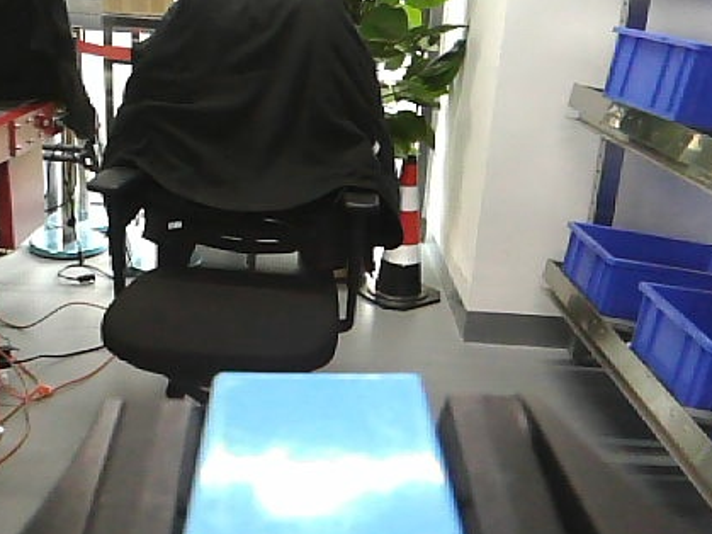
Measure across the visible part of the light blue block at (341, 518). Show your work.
Actual size ≈ 2.7 cm
Edge pixels: (186, 518), (461, 518)
Size in the image = 461 - 186 = 275 px
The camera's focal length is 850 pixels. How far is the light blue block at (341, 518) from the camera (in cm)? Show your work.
Distance from the camera = focal length · actual size / size in the image = 850 · 2.7 / 275 = 8.3 cm
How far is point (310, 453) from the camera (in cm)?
9.1
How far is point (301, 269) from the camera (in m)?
2.025
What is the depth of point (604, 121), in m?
2.122
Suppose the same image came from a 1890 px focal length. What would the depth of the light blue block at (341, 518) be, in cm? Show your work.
Distance from the camera = focal length · actual size / size in the image = 1890 · 2.7 / 275 = 18.6 cm
